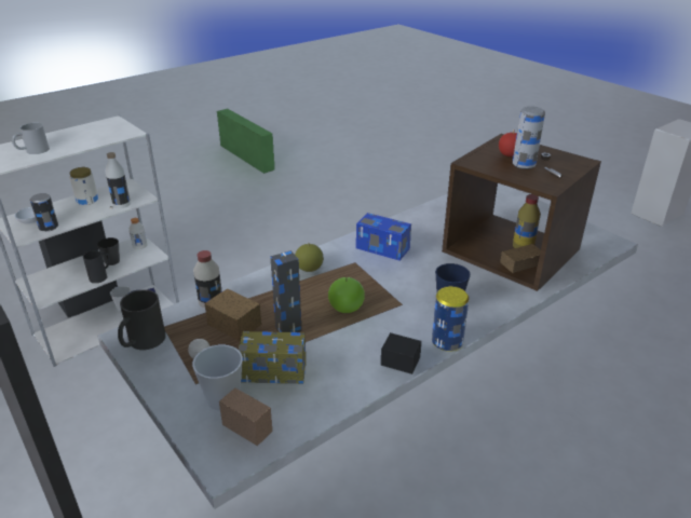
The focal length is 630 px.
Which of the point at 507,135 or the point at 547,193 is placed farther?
the point at 507,135

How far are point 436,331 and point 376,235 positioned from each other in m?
0.37

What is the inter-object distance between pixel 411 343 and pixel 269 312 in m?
0.34

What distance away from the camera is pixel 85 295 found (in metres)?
2.66

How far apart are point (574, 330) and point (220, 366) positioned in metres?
1.84

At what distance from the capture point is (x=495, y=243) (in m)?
1.62

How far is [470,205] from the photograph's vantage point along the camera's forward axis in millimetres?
1614

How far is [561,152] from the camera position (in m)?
1.53

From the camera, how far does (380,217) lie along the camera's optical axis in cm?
160.6

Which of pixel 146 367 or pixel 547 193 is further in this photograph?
pixel 547 193

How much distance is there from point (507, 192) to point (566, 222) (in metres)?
0.46

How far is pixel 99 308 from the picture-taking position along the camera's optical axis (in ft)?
8.87

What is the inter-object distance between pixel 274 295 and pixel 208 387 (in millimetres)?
255

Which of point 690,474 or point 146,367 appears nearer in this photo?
point 146,367

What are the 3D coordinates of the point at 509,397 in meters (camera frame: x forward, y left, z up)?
(2.276, -0.593, -0.503)

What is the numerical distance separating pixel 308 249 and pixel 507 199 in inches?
27.10

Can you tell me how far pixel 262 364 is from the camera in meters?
1.19

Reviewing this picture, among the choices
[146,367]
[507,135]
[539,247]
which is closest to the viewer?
[146,367]

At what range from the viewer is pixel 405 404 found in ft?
7.38

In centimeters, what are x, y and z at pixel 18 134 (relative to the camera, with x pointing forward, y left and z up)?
(207.0, 107.6, 41.1)

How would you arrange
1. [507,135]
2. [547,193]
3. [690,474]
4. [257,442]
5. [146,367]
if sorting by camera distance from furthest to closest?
1. [690,474]
2. [507,135]
3. [547,193]
4. [146,367]
5. [257,442]

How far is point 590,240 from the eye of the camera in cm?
166.0

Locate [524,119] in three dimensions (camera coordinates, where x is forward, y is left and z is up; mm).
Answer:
(1389, -395, 309)
